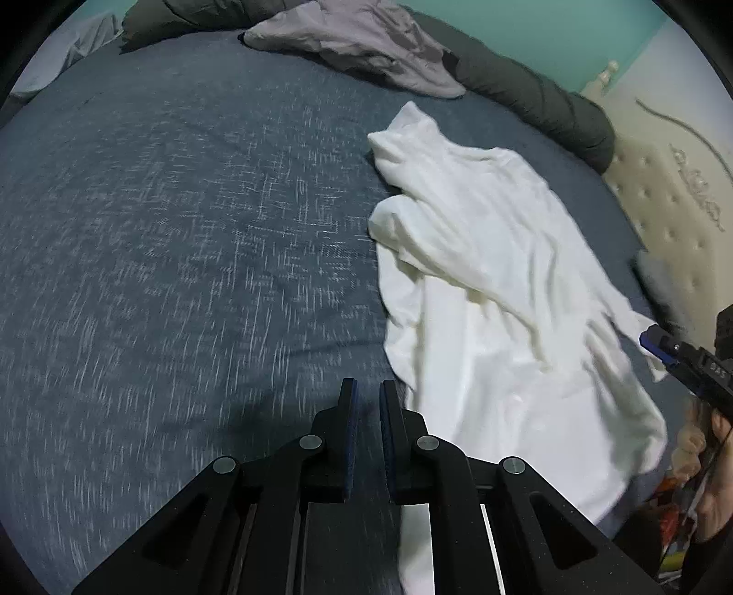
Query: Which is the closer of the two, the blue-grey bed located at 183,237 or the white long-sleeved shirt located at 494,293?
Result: blue-grey bed
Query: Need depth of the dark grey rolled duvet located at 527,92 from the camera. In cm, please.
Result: 59.8
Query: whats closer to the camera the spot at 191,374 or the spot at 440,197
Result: spot at 191,374
